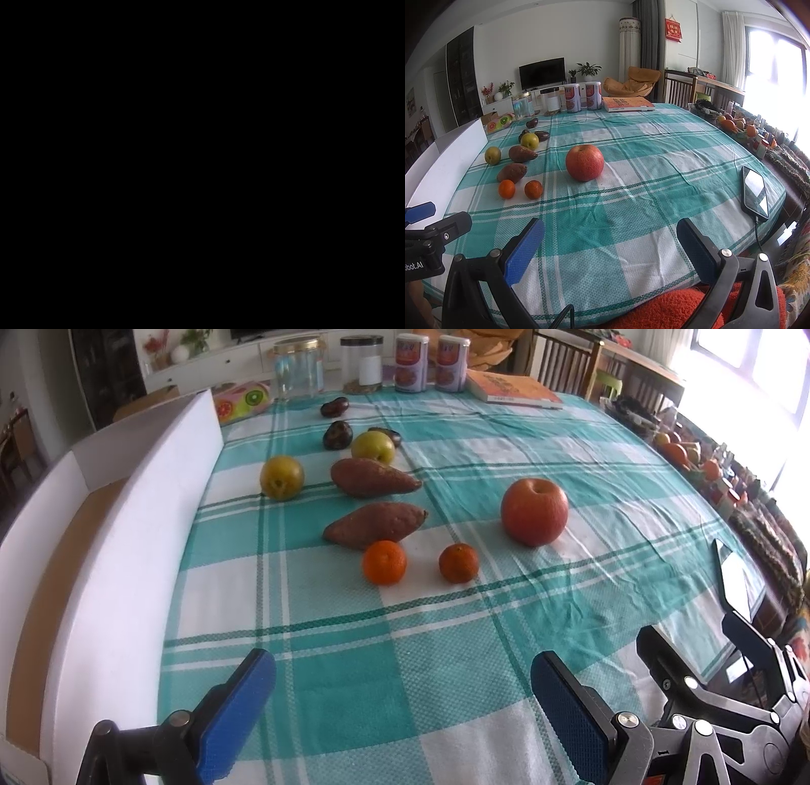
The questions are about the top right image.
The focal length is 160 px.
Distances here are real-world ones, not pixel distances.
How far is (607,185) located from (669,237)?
13.5 centimetres

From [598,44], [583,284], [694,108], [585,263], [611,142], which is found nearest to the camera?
[583,284]

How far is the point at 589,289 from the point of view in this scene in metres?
0.137

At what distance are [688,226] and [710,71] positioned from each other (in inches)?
135.56

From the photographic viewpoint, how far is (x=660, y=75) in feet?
6.135

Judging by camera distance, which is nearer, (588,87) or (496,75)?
(588,87)

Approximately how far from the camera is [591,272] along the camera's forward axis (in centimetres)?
15.3

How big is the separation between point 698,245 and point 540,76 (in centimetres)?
310.5

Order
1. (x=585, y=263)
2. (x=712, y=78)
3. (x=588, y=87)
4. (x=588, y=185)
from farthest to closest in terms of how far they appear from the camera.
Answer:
(x=712, y=78), (x=588, y=87), (x=588, y=185), (x=585, y=263)

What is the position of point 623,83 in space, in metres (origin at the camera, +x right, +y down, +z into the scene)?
(0.209, -1.362, 2.072)

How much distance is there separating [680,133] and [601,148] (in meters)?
0.261

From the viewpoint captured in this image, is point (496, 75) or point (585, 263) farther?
point (496, 75)

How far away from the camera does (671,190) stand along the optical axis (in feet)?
0.829

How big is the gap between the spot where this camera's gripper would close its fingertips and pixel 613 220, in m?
0.086

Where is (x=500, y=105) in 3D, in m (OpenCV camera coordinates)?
(-2.034, -1.275, 2.175)

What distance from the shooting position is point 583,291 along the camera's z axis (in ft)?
0.439

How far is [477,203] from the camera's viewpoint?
8.81 inches

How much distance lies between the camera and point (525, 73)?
2.094 m

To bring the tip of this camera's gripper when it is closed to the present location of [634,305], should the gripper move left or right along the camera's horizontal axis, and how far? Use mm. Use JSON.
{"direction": "right", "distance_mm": 25}

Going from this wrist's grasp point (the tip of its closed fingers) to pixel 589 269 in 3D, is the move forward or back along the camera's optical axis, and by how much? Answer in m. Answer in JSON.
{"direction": "forward", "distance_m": 0.026}

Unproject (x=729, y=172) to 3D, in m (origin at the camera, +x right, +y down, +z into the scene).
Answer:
(0.284, -0.004, 0.288)

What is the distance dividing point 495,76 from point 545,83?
1076mm

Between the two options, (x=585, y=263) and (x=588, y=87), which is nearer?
(x=585, y=263)

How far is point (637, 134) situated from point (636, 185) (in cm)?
20.7

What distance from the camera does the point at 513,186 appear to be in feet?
0.786

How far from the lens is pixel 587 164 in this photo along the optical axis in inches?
9.83

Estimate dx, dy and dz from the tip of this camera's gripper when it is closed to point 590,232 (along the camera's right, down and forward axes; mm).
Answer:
(-26, 41, 66)
